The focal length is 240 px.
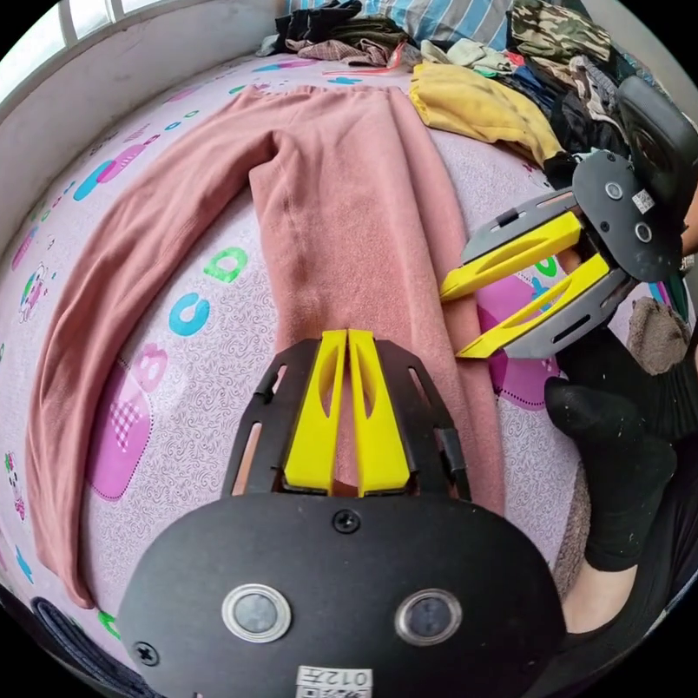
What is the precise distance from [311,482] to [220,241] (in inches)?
10.36

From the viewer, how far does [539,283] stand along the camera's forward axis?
240mm

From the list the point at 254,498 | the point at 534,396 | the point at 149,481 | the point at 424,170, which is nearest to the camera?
the point at 254,498

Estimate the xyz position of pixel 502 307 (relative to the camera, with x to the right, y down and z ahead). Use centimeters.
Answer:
(16.1, -4.1, 22.5)

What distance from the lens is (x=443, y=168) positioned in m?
0.268

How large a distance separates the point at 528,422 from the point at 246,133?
52.5cm

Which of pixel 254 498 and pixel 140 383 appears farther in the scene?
pixel 140 383

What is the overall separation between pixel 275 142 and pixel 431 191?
8.54 inches

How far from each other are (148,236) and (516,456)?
47.0 centimetres

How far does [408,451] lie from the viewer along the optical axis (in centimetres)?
7.2

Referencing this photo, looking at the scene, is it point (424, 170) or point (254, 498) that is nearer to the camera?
point (254, 498)

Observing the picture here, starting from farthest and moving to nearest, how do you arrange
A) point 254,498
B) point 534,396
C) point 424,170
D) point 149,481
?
1. point 424,170
2. point 534,396
3. point 149,481
4. point 254,498

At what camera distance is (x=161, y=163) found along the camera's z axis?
244 mm

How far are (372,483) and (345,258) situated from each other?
0.646 ft

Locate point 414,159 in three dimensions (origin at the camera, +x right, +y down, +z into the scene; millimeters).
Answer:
(96, -266, 274)

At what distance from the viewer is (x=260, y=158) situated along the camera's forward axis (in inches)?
9.51

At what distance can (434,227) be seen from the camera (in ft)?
0.785

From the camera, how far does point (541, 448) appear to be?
18.6 centimetres

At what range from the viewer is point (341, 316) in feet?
0.661

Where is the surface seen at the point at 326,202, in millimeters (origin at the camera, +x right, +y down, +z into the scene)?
(-23, -160, 238)

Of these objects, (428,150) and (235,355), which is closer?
(235,355)

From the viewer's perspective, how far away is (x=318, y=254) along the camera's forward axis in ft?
0.711

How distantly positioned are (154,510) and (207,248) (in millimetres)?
274
